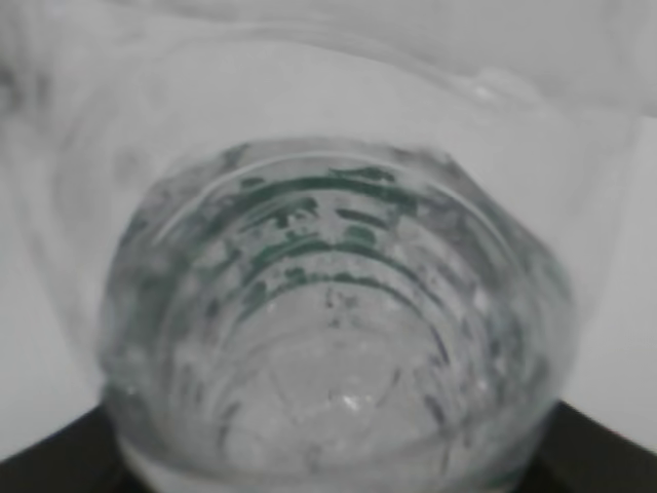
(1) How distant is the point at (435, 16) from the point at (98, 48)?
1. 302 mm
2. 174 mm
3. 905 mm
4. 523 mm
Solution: 1
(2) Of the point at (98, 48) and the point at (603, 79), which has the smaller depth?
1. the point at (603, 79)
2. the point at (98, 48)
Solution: 1
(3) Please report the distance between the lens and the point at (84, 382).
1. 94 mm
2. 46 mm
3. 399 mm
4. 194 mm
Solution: 4
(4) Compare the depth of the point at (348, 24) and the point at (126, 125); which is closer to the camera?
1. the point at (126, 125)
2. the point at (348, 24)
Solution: 1
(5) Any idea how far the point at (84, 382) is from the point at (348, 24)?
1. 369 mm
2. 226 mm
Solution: 1
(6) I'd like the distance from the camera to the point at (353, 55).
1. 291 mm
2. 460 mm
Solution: 2
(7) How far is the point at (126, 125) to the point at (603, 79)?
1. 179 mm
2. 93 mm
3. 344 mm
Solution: 3
